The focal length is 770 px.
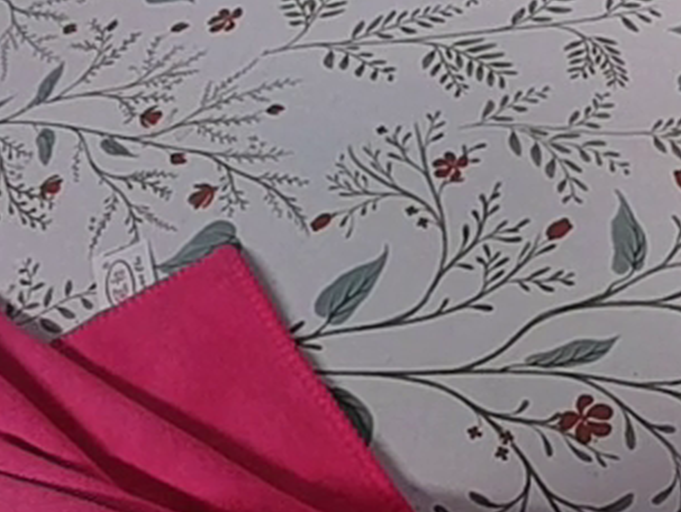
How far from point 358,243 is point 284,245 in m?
0.03

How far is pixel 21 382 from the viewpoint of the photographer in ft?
0.86

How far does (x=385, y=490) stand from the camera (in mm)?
218

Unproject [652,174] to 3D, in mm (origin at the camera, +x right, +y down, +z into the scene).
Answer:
(110, -30, 255)

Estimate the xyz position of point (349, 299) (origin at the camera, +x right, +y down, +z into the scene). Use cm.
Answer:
(0.3, 1.5, 25.9)

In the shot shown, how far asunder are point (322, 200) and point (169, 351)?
0.08 m

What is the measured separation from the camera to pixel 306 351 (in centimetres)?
25.3

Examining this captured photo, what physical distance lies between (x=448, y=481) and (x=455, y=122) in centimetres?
13.6

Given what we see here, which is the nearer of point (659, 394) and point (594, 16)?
point (659, 394)

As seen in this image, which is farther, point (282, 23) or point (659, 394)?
point (282, 23)

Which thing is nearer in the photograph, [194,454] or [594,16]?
[194,454]

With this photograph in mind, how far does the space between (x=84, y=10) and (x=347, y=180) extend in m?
0.20

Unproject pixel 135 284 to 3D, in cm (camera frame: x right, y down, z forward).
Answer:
(-7.7, 1.0, 28.3)

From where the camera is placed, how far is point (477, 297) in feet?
0.81

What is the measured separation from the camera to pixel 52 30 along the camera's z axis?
0.38 meters

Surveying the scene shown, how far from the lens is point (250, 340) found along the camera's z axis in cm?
25.5

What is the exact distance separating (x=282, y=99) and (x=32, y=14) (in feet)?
0.60

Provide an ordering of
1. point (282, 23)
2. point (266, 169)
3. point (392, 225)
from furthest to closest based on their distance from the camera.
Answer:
point (282, 23) → point (266, 169) → point (392, 225)

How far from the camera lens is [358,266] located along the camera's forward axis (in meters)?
0.26

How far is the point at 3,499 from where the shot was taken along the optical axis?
0.762 ft

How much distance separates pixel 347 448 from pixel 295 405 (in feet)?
0.07

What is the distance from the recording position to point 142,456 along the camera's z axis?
236 mm

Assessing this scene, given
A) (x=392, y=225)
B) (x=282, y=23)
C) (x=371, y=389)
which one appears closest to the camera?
(x=371, y=389)
